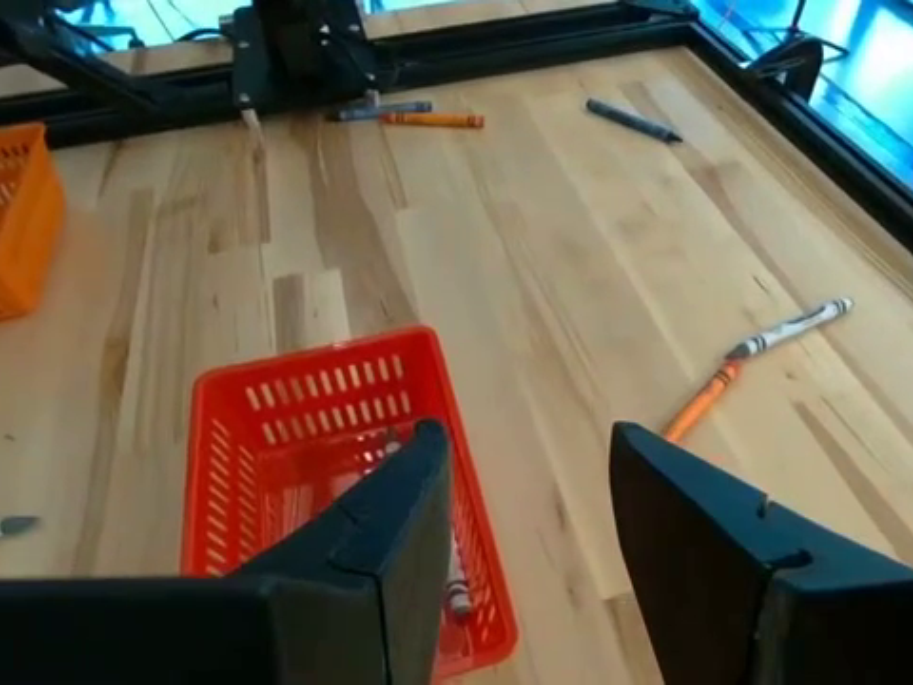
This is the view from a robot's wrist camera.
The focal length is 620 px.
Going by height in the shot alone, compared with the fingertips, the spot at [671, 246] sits higher.
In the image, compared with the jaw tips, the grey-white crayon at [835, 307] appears higher.
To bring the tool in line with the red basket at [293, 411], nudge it left.
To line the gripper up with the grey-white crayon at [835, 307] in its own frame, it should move 7.9 in right and 2.1 in down.
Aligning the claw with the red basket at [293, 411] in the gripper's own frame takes 4.1 in left and 3.3 in down.
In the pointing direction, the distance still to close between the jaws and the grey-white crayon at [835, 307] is 10.0 in.
